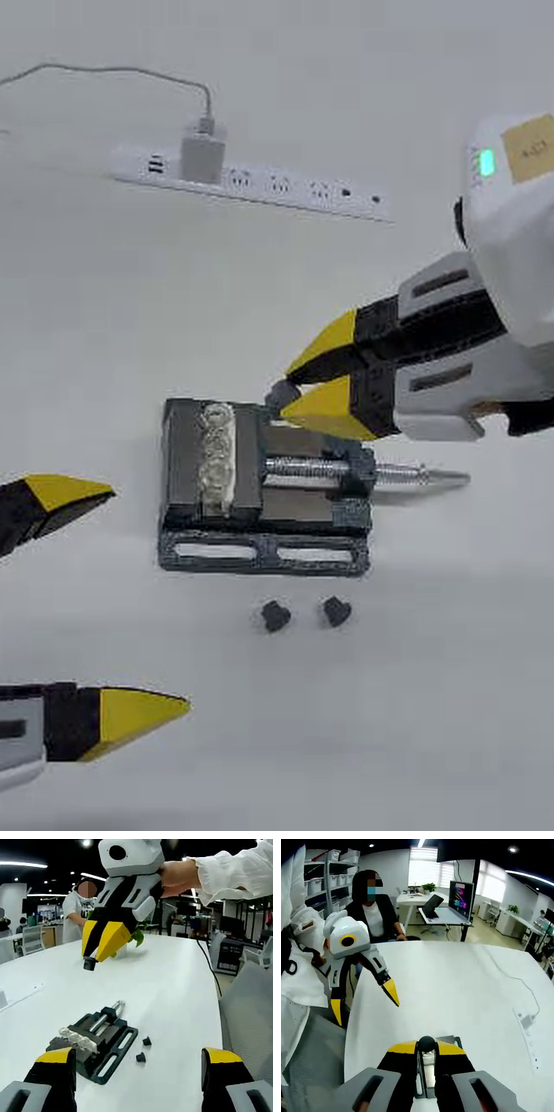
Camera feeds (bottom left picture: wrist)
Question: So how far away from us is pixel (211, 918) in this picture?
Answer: Somewhere near 433.0cm.

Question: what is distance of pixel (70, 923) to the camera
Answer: I'd say 161.5cm.

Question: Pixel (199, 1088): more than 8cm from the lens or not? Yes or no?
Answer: Yes

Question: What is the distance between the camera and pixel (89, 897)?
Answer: Around 169.5cm.

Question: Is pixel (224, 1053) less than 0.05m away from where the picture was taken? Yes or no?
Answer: No

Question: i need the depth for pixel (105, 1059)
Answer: About 24.7cm from the camera.

